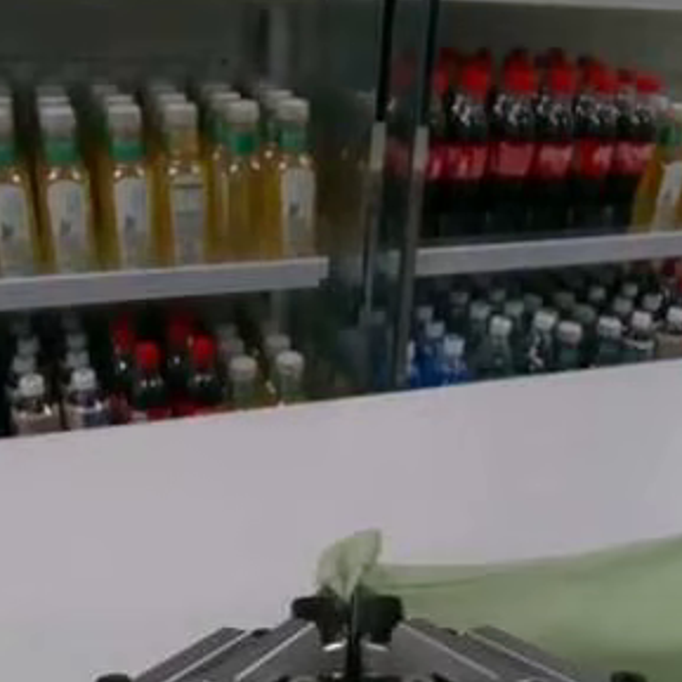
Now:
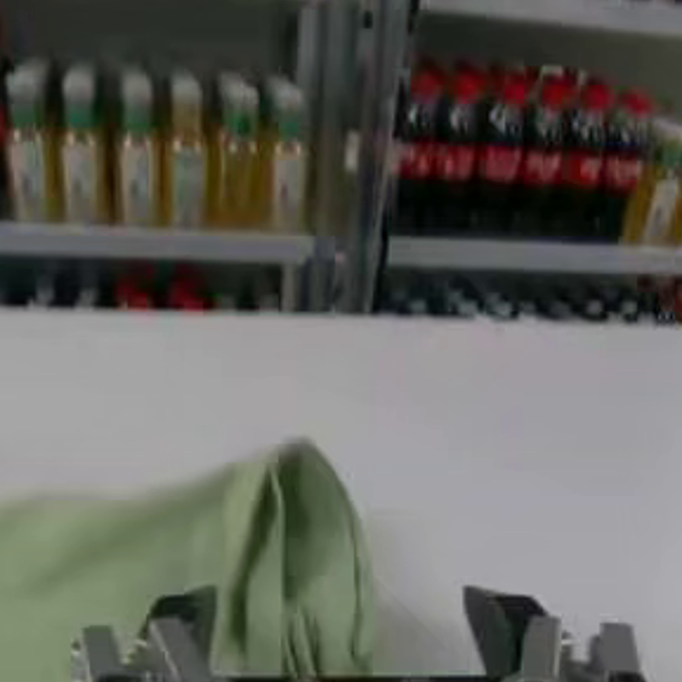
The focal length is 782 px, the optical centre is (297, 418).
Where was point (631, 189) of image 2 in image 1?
[641, 174]
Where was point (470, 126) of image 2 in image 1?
[482, 121]
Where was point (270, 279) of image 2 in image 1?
[264, 300]
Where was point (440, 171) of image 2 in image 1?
[453, 172]
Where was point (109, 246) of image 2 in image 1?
[102, 292]
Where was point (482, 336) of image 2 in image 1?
[622, 393]
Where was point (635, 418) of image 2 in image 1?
out of view
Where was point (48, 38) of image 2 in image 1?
out of view
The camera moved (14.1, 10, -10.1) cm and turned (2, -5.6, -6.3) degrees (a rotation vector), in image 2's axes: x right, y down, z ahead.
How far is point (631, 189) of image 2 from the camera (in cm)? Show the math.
Same point in image 1: (641, 174)
Lens distortion: small
With the camera's turn undone = (641, 174) rotated by (-2, 5.6, 6.3) degrees = (757, 237)
Disparity in x = 757 - 631 = 126 px
Pixels from centre = 757 - 297 = 460 px
Depth = (focal length · move right - pixels from centre · move ahead) / disparity = (782 · 14.1 - 460 · (-10.1)) / 126 = (11026.2 - (-4646)) / 126 = 15672.2 / 126 = 124.4 cm
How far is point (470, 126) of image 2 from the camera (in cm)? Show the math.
Same point in image 1: (482, 121)
Lens distortion: small
With the camera's turn undone = (482, 121) rotated by (-2, 5.6, 6.3) degrees = (593, 170)
Disparity in x = 593 - 470 = 123 px
Pixels from centre = 593 - 297 = 296 px
Depth = (focal length · move right - pixels from centre · move ahead) / disparity = (782 · 14.1 - 296 · (-10.1)) / 123 = (11026.2 - (-2989.6)) / 123 = 14015.8 / 123 = 113.9 cm
